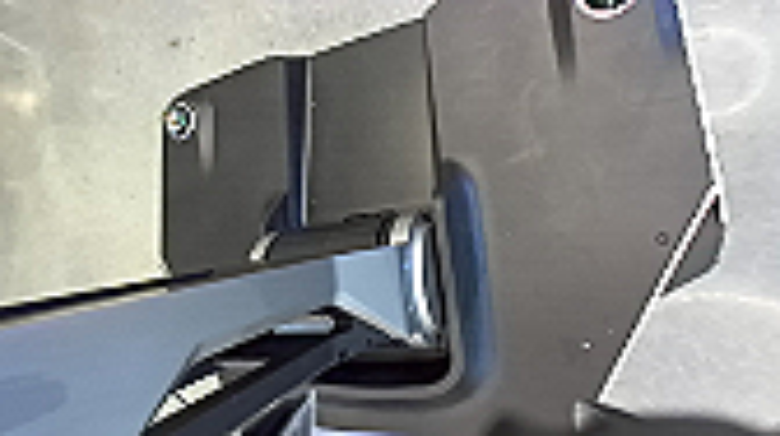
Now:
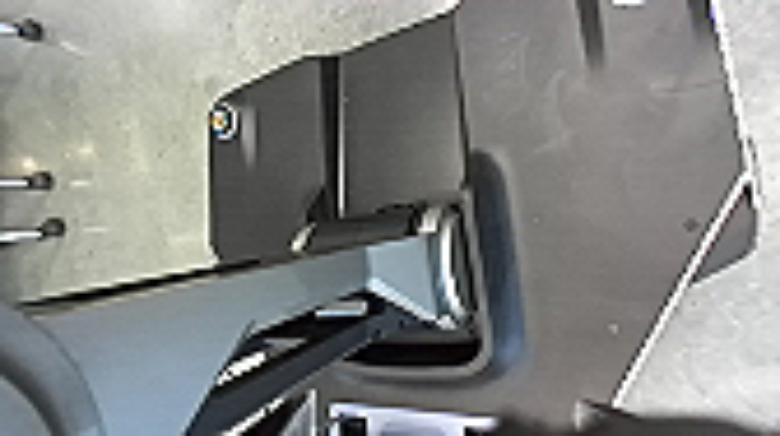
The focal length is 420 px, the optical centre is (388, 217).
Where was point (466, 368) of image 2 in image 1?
[437, 387]
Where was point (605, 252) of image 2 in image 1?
[578, 265]
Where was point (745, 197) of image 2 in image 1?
[712, 210]
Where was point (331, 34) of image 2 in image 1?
[297, 37]
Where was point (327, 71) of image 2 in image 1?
[294, 73]
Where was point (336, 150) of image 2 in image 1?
[301, 155]
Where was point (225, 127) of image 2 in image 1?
[181, 127]
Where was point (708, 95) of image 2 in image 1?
[676, 108]
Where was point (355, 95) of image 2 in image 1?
[322, 98]
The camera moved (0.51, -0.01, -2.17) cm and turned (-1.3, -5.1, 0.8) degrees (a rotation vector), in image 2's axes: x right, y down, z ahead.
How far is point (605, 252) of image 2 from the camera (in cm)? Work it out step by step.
In image 1: (578, 265)
Lens distortion: small
With the camera's turn undone = (578, 265) rotated by (1.3, 5.1, -0.8) degrees = (625, 254)
Disparity in x = 625 - 605 = 20 px
Pixels from centre = 625 - 388 = 237 px
Depth = (focal length * move right - pixels from centre * move ahead) / disparity = (420 * 0.51 - 237 * (-2.17)) / 20 = (214.2 - (-514.29)) / 20 = 728.49 / 20 = 36.4 cm
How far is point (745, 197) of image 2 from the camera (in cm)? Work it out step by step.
In image 1: (712, 210)
Lens distortion: small
With the camera's turn undone = (712, 210) rotated by (1.3, 5.1, -0.8) degrees = (776, 194)
Disparity in x = 776 - 745 = 31 px
Pixels from centre = 776 - 388 = 388 px
Depth = (focal length * move right - pixels from centre * move ahead) / disparity = (420 * 0.51 - 388 * (-2.17)) / 31 = (214.2 - (-841.96)) / 31 = 1056.16 / 31 = 34.1 cm
